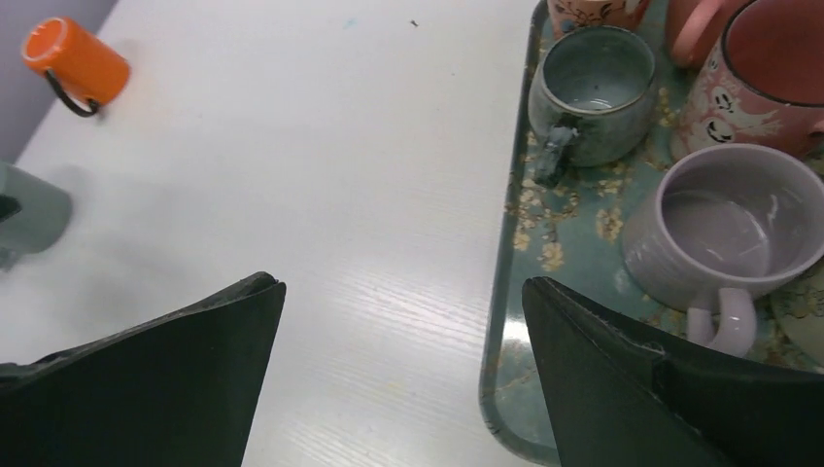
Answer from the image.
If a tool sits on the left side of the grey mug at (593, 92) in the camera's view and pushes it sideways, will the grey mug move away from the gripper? yes
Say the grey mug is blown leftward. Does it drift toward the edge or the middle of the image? the middle
